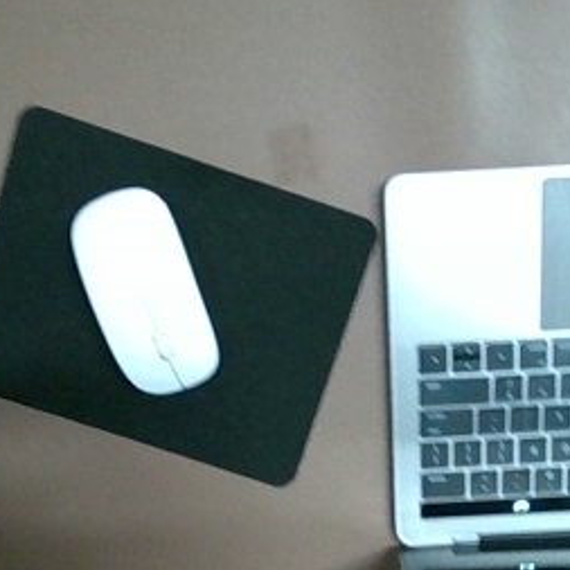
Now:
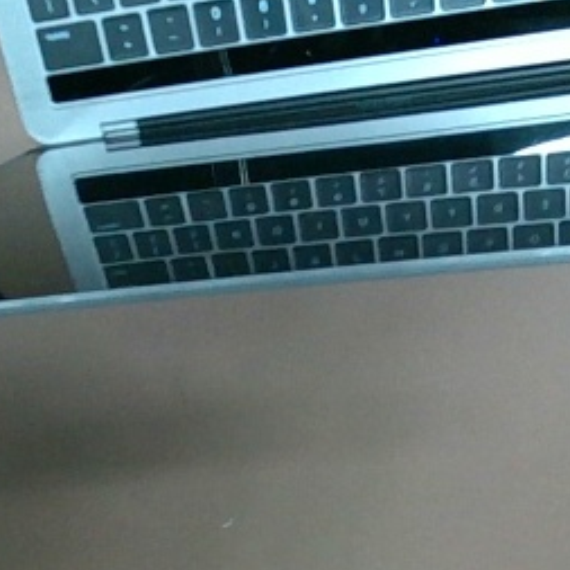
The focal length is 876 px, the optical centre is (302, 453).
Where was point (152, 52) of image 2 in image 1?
[500, 495]
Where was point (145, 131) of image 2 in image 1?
[483, 543]
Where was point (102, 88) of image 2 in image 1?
[458, 513]
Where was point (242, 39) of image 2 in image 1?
[564, 492]
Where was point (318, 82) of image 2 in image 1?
out of view
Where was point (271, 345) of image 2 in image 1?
out of view
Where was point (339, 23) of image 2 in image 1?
out of view
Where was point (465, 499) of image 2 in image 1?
out of view
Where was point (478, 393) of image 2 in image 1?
out of view
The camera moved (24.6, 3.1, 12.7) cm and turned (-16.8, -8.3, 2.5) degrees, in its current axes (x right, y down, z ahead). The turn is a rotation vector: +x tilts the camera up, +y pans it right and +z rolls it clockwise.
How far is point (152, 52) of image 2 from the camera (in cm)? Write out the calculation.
Match in image 1: (500, 495)
Lens distortion: small
Corrected for the turn = (500, 495) rotated by (16.8, 8.3, -2.5) degrees = (644, 217)
Disparity in x = 644 - 152 = 492 px
Pixels from centre = 644 - 302 = 342 px
Depth = (focal length * move right - pixels from centre * move ahead) / disparity = (876 * 24.6 - 342 * 12.7) / 492 = (21549.6 - 4343.4) / 492 = 17206.2 / 492 = 35.0 cm
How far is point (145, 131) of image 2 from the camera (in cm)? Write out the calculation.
Match in image 1: (483, 543)
Lens distortion: small
Corrected for the turn = (483, 543) rotated by (16.8, 8.3, -2.5) degrees = (623, 270)
Disparity in x = 623 - 145 = 478 px
Pixels from centre = 623 - 302 = 321 px
Depth = (focal length * move right - pixels from centre * move ahead) / disparity = (876 * 24.6 - 321 * 12.7) / 478 = (21549.6 - 4076.7) / 478 = 17472.9 / 478 = 36.6 cm
